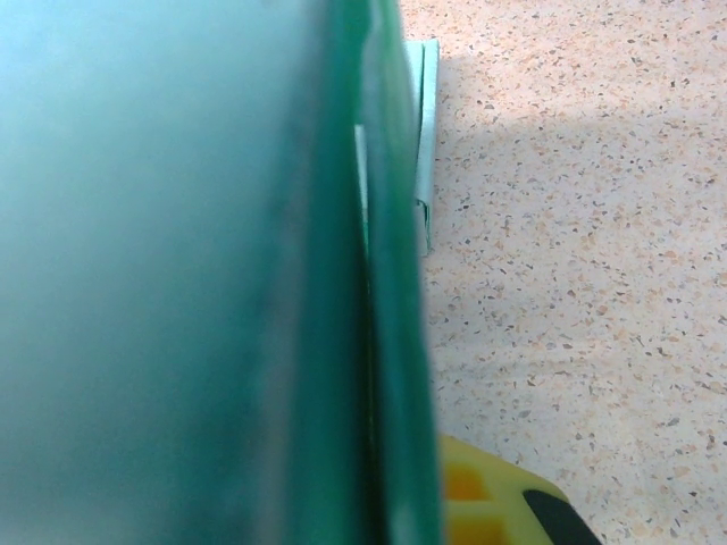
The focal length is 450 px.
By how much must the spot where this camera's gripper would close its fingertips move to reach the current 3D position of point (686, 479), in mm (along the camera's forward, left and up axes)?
(63, -113, -37)

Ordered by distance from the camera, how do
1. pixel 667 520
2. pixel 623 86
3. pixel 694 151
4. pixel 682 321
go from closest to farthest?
1. pixel 667 520
2. pixel 682 321
3. pixel 694 151
4. pixel 623 86

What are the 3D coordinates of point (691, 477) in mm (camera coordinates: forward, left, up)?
(156, -116, -71)

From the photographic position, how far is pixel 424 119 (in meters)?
0.198

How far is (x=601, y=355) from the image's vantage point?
0.180 m

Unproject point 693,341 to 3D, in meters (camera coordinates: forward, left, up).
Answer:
(0.176, -0.131, -0.026)

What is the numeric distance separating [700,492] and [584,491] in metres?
0.038

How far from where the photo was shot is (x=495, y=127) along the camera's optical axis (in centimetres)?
24.3

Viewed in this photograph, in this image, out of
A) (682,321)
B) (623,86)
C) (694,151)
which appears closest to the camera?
(682,321)

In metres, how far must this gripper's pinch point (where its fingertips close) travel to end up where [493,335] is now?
0.114

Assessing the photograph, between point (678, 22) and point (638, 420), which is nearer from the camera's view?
point (638, 420)

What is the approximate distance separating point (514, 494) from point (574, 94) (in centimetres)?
24.2

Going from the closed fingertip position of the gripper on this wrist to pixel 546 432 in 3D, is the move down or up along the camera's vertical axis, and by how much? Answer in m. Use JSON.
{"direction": "down", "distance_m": 0.026}

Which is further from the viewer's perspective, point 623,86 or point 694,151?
point 623,86

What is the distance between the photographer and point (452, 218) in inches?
8.78

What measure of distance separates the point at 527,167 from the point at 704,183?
79mm

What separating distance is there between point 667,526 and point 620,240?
0.114 metres

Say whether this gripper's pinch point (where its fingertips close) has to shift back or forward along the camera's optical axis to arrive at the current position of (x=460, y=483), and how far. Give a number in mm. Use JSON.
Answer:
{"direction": "back", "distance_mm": 22}

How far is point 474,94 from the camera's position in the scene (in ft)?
0.845

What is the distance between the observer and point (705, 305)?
0.593 feet

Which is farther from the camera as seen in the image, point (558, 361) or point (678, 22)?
point (678, 22)

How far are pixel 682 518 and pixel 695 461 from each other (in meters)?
0.020

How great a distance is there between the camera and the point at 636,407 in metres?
0.170

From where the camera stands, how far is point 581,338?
185mm

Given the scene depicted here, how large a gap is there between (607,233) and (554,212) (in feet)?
0.081

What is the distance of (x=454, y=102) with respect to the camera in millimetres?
257

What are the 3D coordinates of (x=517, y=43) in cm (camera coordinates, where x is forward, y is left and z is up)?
(26.9, -9.3, 14.2)
